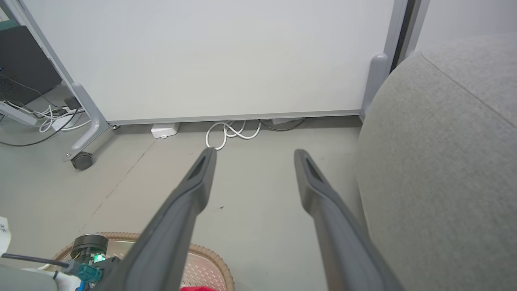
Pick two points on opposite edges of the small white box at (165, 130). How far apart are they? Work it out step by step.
True span ~ 10.0 cm
Endpoints: (151, 131), (177, 130)
Apparent span = sqrt((177 - 151)**2 + (131 - 130)**2) = 26 px
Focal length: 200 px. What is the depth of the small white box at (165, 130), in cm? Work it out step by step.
Depth = focal length * true span / apparent span = 200 * 10.0 / 26 = 76.9 cm
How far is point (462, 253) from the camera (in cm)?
11.9
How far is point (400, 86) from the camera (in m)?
0.239
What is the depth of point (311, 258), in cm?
38.2
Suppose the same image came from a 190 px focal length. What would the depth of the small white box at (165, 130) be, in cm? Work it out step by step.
Depth = focal length * true span / apparent span = 190 * 10.0 / 26 = 73.1 cm
